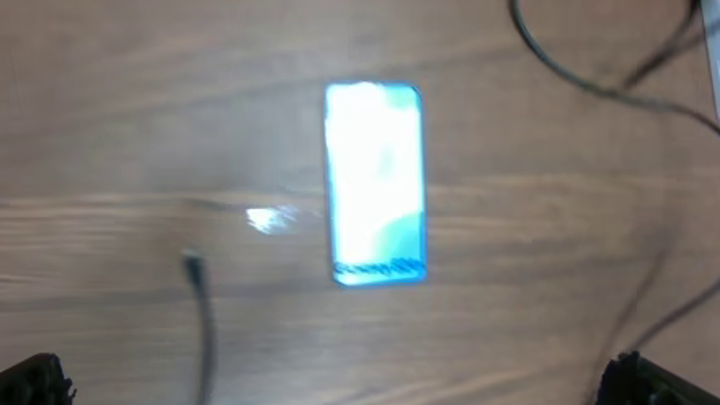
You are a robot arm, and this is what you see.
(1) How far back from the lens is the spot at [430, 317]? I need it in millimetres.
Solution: 441
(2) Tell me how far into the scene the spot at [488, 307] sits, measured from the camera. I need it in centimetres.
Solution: 45.3
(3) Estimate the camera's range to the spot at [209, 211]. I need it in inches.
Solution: 15.7
